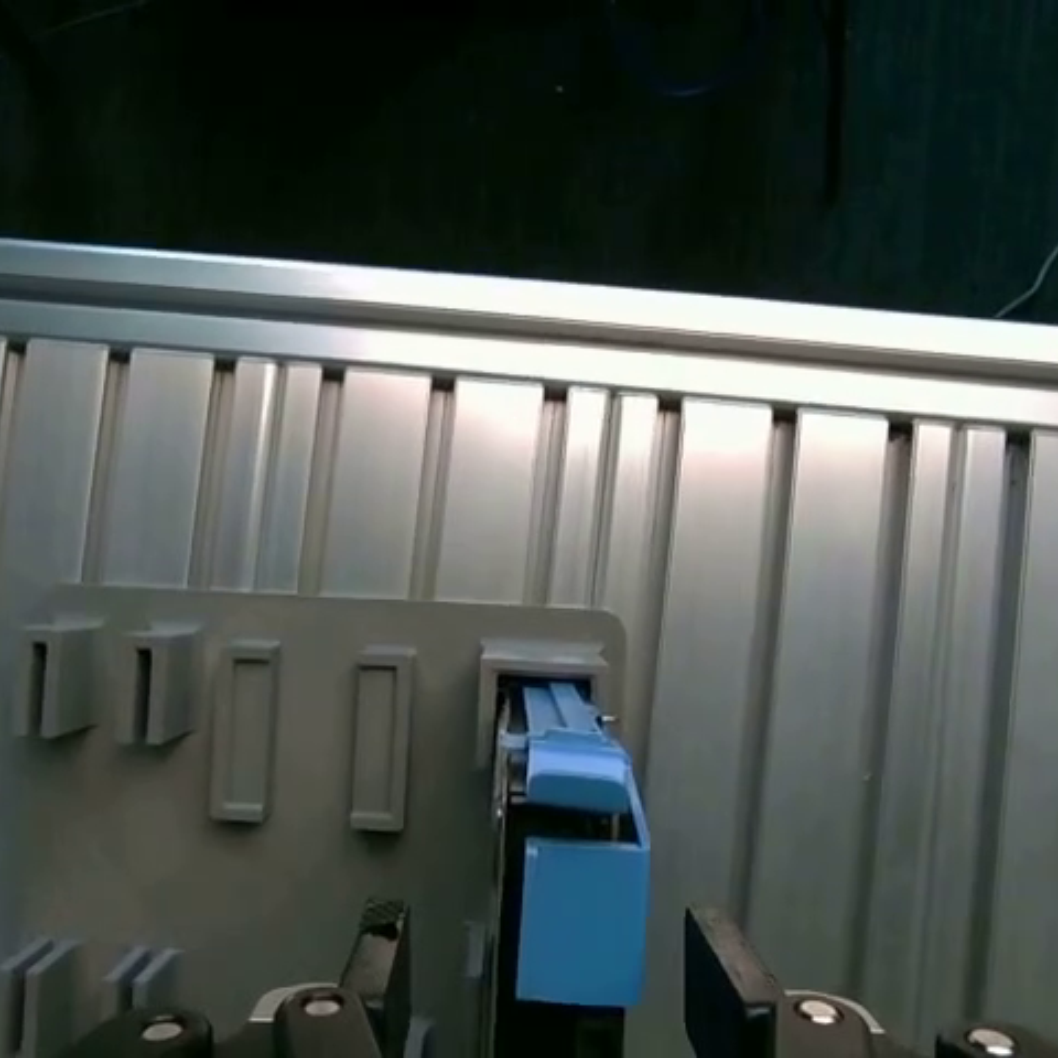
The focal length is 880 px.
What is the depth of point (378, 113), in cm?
115.6
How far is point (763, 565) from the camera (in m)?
0.300
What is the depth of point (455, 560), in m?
0.304
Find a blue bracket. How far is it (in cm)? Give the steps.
Location: (585, 887)
Edge pixels: (525, 846), (648, 844)
Apparent size = sqrt((648 - 525)**2 + (846 - 844)**2) = 123 px
Actual size ~ 2.1 cm
Distance = focal length * actual size / apparent size = 880 * 2.1 / 123 = 15.0 cm
